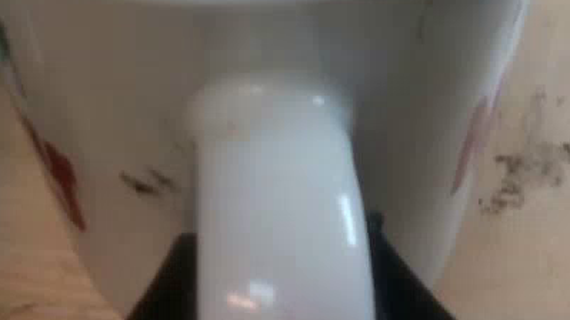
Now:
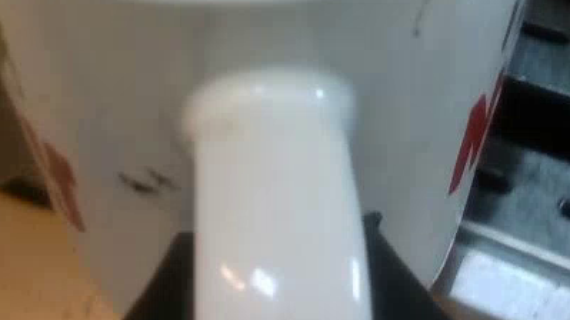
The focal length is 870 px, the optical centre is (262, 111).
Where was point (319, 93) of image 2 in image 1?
moved
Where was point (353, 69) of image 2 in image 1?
moved
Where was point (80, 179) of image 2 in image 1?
moved
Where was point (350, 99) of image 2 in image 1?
moved
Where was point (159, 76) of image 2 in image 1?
moved
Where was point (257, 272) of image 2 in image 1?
moved
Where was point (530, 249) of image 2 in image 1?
out of view
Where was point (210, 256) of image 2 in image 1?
moved
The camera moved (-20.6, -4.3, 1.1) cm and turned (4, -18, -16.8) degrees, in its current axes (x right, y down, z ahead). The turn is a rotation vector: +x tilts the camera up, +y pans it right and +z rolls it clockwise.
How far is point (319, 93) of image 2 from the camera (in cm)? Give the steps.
Match in image 1: it moved, so can't triangulate
Depth ~ 10.1 cm
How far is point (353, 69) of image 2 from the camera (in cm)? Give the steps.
Match in image 1: it moved, so can't triangulate
Depth ~ 10.4 cm
